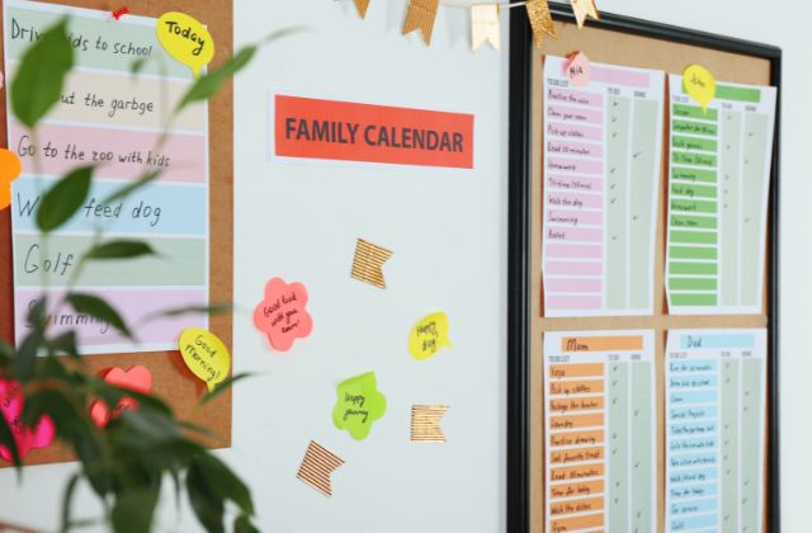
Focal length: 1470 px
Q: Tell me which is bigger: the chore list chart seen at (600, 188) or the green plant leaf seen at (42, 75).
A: It'd be the chore list chart.
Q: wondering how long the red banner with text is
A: I'd put the red banner with text at 0.2 meters.
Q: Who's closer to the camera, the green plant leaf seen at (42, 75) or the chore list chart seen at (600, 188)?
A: That would be the green plant leaf.
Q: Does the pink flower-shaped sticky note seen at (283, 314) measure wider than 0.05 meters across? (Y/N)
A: Y
